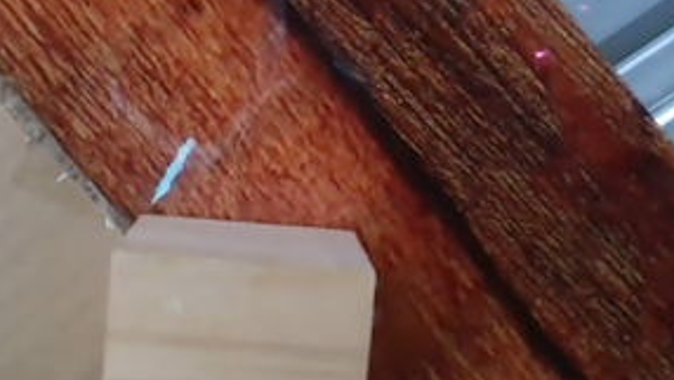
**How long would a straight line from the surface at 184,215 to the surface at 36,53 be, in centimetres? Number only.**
6.2

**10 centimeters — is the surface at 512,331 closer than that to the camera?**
no

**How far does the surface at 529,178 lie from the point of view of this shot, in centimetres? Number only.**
30.3

